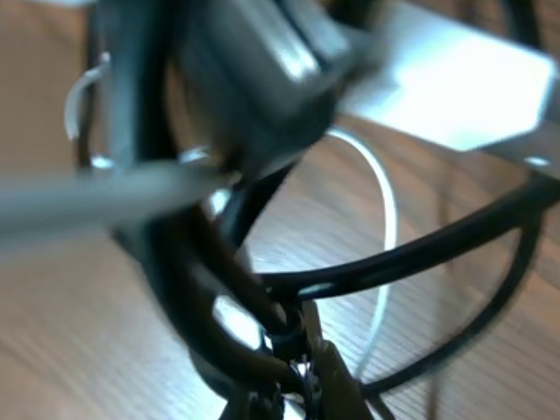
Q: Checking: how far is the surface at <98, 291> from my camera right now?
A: 27.3 centimetres.
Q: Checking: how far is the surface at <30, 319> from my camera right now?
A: 29.3 centimetres.
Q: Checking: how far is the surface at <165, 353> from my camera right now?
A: 25.9 centimetres.
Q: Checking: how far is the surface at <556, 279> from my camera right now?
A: 19.1 centimetres.
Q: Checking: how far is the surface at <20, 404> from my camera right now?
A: 30.2 centimetres.
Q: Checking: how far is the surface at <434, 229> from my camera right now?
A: 20.6 centimetres.
